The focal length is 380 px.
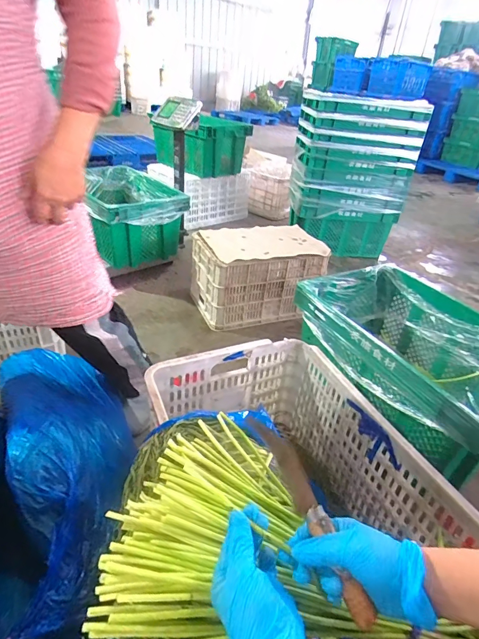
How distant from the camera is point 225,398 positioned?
1.01 m

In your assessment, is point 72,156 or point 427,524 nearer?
point 72,156

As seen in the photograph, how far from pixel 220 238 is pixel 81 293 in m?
0.81

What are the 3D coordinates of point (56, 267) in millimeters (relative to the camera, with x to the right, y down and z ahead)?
(-338, -97, 709)

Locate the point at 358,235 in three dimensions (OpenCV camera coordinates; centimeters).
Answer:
(68.1, -48.3, 213.7)

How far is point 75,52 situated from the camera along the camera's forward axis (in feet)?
1.65

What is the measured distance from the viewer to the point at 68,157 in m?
0.56

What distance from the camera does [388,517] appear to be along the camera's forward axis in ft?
2.56

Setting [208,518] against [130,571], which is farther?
[208,518]

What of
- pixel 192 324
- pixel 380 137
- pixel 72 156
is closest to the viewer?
pixel 72 156

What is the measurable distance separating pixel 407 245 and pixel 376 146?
0.81 meters

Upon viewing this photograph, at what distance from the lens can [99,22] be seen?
19.79 inches

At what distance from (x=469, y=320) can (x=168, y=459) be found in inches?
34.20

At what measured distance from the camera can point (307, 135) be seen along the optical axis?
1836 mm

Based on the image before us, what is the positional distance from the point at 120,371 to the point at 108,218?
25.85 inches

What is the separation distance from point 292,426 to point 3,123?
0.97 m

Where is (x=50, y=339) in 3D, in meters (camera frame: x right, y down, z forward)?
(-0.565, 0.059, 1.155)

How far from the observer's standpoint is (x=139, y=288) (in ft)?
5.36

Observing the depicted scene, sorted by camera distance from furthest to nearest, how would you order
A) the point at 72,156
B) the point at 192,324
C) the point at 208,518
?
the point at 192,324 → the point at 72,156 → the point at 208,518

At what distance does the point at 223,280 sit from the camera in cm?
140.9

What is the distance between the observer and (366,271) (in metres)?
1.18

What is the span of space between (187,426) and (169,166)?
181.7 centimetres

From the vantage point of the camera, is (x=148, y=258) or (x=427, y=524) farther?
(x=148, y=258)
